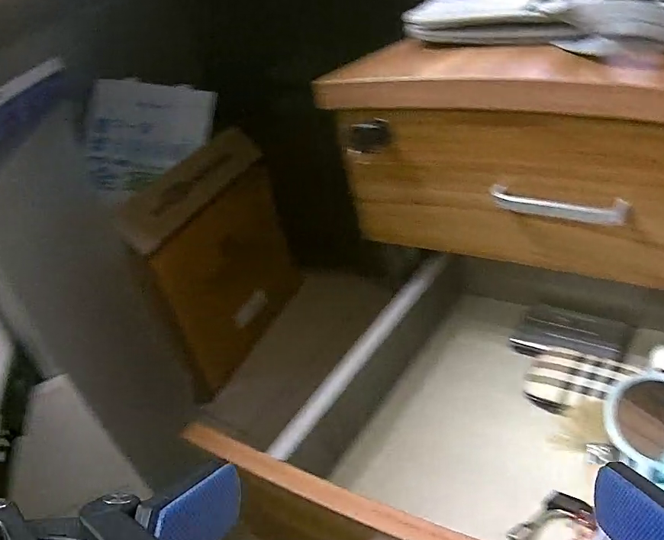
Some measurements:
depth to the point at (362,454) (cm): 48
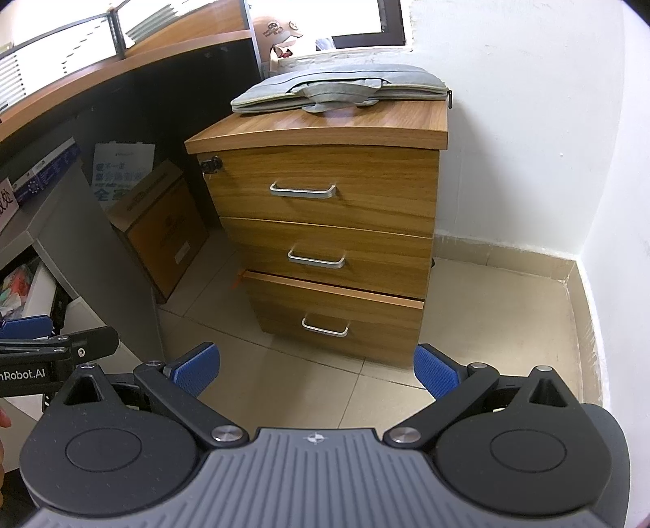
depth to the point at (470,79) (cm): 54
